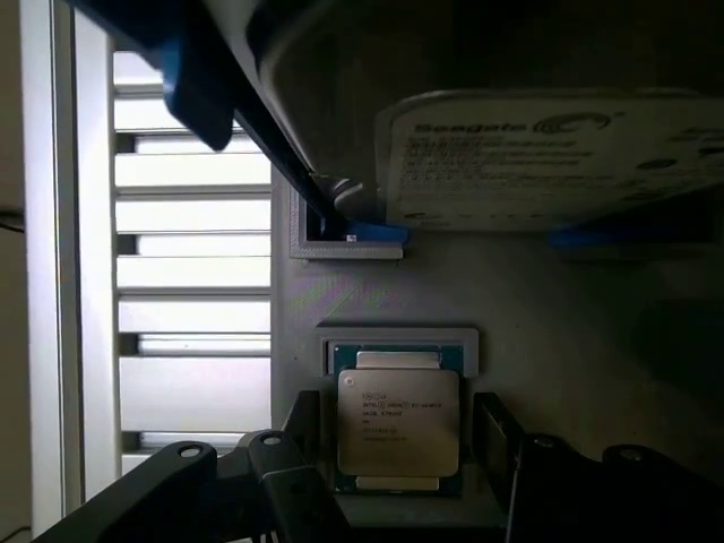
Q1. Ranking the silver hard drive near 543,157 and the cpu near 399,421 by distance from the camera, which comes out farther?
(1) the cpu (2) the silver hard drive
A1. 1

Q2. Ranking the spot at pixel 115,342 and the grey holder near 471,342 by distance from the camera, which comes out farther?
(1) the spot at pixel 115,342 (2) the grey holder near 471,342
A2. 1

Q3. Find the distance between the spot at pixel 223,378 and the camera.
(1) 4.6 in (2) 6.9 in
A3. 2

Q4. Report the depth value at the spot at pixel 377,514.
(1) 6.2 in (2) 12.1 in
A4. 1

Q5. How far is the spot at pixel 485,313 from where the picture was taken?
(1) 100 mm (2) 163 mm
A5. 2

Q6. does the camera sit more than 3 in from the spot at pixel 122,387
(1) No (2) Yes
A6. 2

